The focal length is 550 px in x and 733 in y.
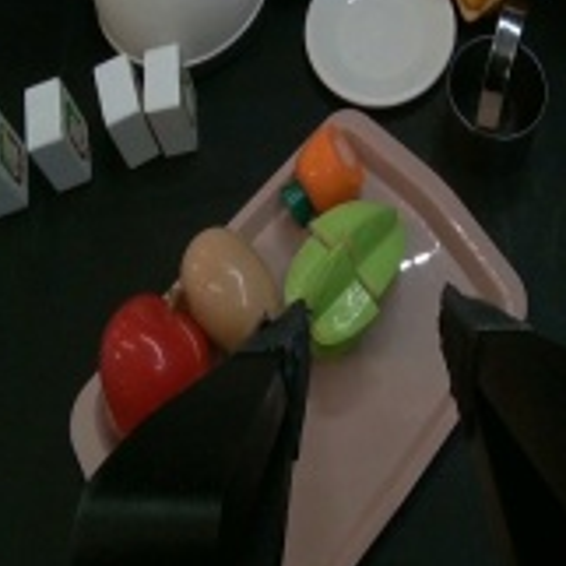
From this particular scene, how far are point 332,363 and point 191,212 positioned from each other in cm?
12.4

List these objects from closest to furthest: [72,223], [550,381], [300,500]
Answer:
1. [550,381]
2. [300,500]
3. [72,223]

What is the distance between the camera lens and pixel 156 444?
0.09m

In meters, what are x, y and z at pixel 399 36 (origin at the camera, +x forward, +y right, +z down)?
(0.374, 0.081, -0.129)

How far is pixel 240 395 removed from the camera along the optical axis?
0.10 m

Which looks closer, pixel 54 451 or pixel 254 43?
pixel 54 451

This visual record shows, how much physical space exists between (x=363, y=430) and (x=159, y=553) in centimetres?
22.1

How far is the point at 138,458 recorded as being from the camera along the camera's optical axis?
3.23 inches

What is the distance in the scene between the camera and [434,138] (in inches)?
13.66

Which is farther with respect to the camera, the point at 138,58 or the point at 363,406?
the point at 138,58

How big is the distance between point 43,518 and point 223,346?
116 mm

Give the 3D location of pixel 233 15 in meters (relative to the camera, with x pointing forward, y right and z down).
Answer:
(0.382, -0.033, -0.138)

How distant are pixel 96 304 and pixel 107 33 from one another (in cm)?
15.4

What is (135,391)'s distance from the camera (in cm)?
27.7

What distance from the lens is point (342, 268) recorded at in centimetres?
28.5

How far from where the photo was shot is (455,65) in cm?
32.6

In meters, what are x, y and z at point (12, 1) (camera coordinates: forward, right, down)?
(0.461, -0.216, -0.169)

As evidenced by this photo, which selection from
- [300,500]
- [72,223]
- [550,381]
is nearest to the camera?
[550,381]

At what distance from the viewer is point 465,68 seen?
33.3cm

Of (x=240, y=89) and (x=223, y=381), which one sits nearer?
(x=223, y=381)

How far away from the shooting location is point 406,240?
32.0 cm

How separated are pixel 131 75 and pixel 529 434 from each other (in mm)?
323

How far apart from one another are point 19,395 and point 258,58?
8.81 inches
